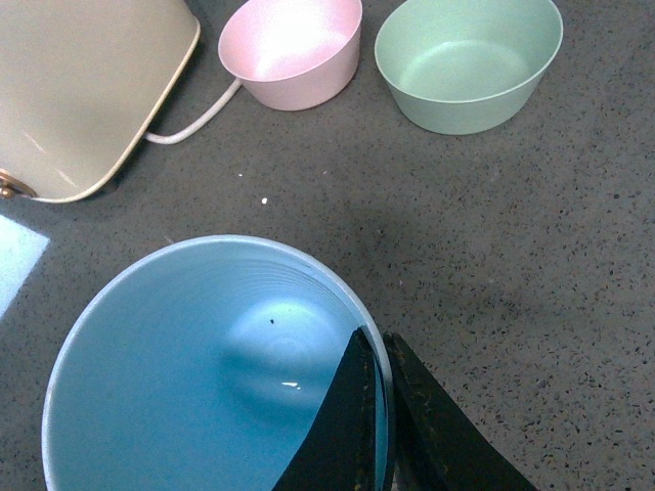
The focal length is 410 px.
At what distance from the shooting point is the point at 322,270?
91 millimetres

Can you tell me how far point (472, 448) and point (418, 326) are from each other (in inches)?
7.08

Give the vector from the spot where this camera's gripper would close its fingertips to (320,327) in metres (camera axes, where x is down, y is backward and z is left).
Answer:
(0.006, -0.048, 0.010)

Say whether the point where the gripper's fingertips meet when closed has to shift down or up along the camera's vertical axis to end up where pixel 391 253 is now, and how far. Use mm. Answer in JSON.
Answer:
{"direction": "up", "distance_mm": 21}

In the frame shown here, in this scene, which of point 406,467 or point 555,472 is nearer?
point 406,467

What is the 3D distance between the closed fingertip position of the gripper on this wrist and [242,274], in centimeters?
4.4

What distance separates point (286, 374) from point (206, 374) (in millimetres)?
29

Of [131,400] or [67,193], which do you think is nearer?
[131,400]

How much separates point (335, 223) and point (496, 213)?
0.105 m

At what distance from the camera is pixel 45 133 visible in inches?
11.11

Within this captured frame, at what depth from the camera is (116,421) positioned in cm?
11.2

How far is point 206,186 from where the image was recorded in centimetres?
32.7

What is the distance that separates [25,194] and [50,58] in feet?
0.371

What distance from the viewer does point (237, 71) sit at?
1.087 ft

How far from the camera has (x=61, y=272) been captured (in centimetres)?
33.0

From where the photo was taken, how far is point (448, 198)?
26.9cm

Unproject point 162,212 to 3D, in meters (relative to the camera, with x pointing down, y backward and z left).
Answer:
(-0.031, -0.327, 0.133)

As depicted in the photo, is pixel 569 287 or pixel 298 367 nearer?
pixel 298 367

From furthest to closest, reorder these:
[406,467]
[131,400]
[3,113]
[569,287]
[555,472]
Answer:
[3,113]
[569,287]
[555,472]
[131,400]
[406,467]

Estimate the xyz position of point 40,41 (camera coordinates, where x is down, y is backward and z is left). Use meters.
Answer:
(-0.136, -0.262, 0.186)

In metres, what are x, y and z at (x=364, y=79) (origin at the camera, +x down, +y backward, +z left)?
(-0.140, -0.332, -0.030)

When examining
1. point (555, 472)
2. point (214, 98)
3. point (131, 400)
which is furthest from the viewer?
point (214, 98)

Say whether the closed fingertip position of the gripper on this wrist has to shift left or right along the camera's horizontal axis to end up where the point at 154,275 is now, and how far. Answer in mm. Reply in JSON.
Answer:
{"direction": "left", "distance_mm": 54}

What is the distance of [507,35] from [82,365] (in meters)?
0.332

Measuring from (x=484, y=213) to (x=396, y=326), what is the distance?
9.2 cm

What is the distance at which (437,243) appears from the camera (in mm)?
258

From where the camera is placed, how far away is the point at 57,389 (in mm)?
98
